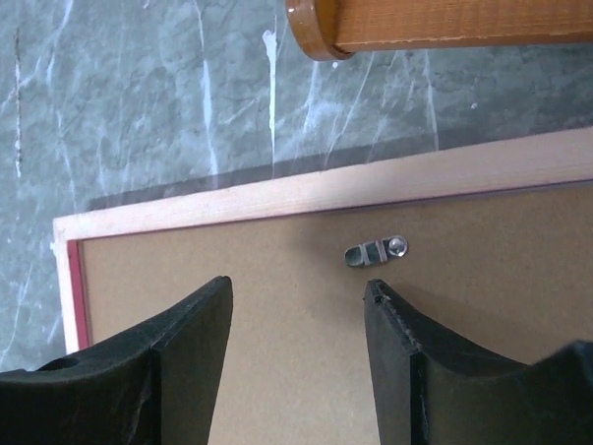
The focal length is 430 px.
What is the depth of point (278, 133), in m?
0.19
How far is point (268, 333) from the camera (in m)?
0.19
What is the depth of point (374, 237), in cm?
15.9
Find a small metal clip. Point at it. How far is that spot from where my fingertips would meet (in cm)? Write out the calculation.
Where the fingertips would meet: at (298, 288), depth ≈ 14.9 cm
Small metal clip: at (372, 253), depth ≈ 15.8 cm
Forward = object depth - fingertip depth = 15.8 - 14.9 = 0.9 cm
Right of the fingertips ≈ 2.7 cm
Down from the fingertips ≈ -1.2 cm
Total distance = √(forward² + right² + down²) = √(0.9² + 2.7² + (-1.2)²) = 3.1 cm
